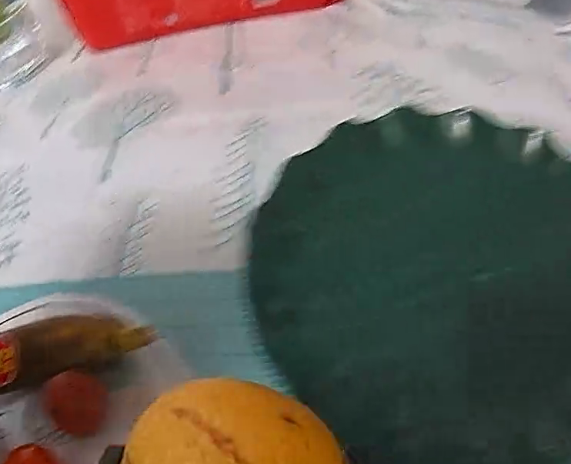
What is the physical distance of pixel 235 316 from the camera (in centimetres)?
24.5

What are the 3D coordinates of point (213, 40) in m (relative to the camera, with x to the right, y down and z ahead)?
(-0.068, -0.200, 0.453)

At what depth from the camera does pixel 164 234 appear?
0.946 feet

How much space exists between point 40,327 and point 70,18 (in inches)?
15.25

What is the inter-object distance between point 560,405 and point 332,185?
0.17 meters

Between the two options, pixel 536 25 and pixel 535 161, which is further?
pixel 536 25

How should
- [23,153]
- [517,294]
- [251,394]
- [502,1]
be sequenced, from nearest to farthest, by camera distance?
1. [251,394]
2. [517,294]
3. [23,153]
4. [502,1]

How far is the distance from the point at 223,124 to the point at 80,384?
224 mm

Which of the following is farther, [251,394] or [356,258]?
[356,258]

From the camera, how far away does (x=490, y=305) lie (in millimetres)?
224

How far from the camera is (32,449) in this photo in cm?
18.2

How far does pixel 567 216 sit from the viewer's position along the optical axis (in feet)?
0.83

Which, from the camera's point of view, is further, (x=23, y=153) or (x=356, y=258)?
(x=23, y=153)

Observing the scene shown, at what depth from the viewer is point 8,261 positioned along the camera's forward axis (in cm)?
29.4

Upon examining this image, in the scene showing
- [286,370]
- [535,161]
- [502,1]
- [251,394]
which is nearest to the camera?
[251,394]

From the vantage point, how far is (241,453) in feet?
0.28

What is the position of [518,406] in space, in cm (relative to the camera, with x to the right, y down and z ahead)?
(11.1, 7.5, 18.9)

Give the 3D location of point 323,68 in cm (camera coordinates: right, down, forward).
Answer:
(3.5, -14.3, 39.1)

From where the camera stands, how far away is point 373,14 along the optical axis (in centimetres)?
46.0

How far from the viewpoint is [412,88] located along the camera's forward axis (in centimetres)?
36.3

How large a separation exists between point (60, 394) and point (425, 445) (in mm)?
170

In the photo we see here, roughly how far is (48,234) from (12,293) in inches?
2.01

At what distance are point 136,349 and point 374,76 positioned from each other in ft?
0.94
